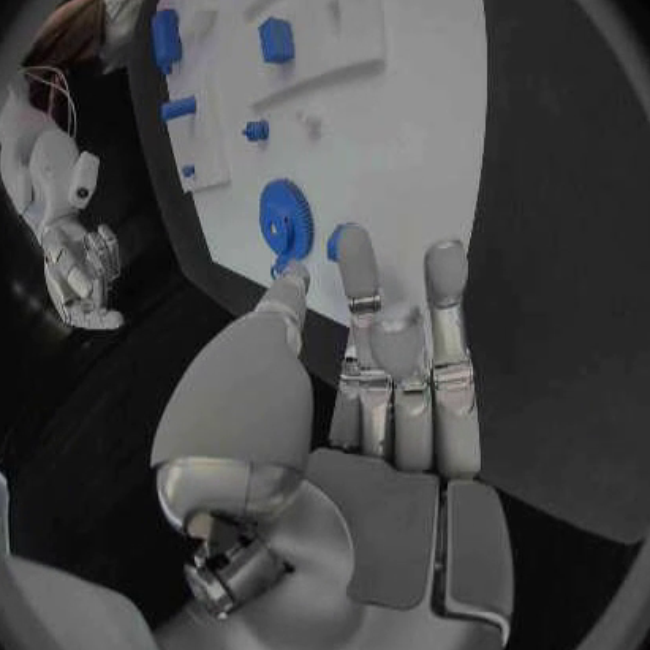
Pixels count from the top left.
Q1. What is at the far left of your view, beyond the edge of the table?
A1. It is another robotic hand, attached to a light-coloured robot arm.

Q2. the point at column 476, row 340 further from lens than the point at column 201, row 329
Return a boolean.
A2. false

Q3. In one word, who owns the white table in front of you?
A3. Unknown

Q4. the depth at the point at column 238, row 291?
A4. 34.8cm

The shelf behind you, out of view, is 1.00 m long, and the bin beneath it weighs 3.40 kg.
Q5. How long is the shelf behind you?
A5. The shelf is 1.00 m long.

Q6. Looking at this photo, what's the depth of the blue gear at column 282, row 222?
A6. 17.7cm

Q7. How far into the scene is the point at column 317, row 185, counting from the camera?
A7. 15.7cm

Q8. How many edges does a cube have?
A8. Twelve edges

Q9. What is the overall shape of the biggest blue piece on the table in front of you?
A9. It is round, like a disc.

